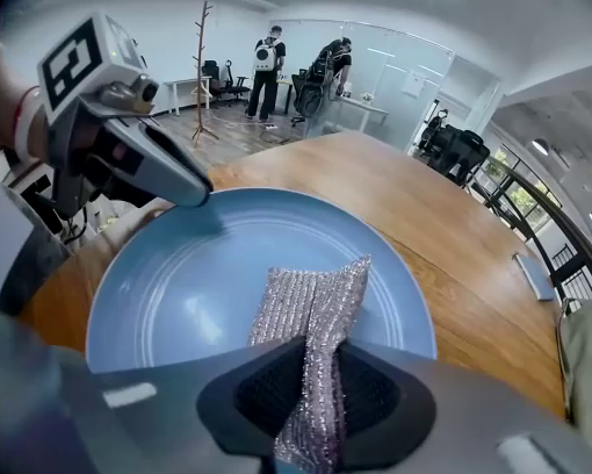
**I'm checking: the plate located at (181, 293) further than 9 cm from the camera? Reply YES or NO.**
YES

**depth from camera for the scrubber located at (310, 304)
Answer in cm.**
11.8

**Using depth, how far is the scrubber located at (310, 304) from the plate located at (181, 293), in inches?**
4.2

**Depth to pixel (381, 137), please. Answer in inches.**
125.8

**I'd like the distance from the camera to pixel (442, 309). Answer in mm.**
146

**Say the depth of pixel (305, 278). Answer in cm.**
12.8

